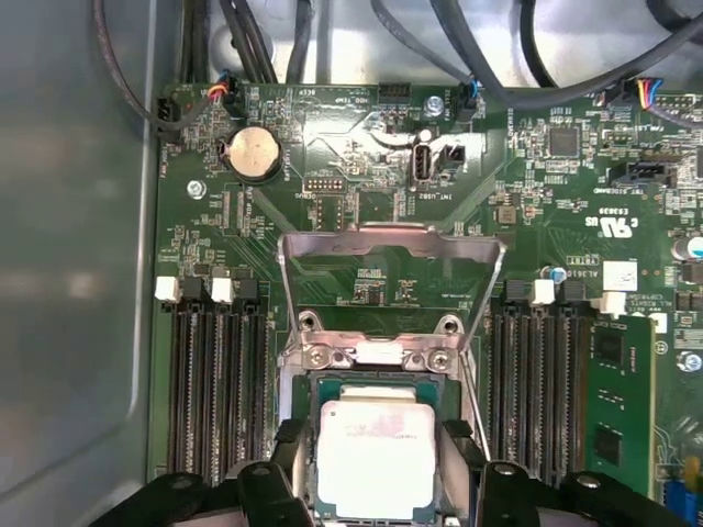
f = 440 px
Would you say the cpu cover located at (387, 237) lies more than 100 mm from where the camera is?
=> yep
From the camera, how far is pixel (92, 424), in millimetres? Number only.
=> 141
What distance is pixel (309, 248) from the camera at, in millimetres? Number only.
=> 170
